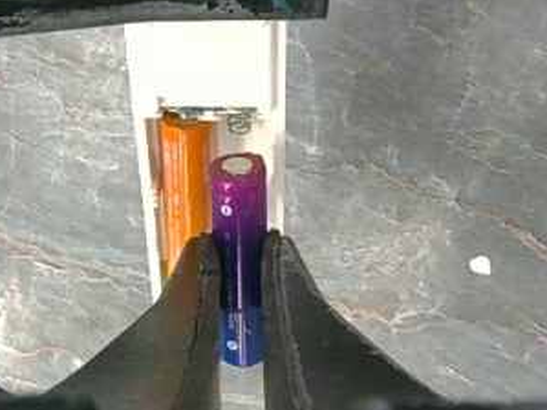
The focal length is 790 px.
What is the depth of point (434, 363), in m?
0.270
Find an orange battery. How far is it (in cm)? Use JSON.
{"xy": [189, 136], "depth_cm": 15.0}
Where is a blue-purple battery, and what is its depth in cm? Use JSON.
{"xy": [236, 172], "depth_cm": 13.7}
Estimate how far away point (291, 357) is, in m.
0.087
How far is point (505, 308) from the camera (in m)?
0.258
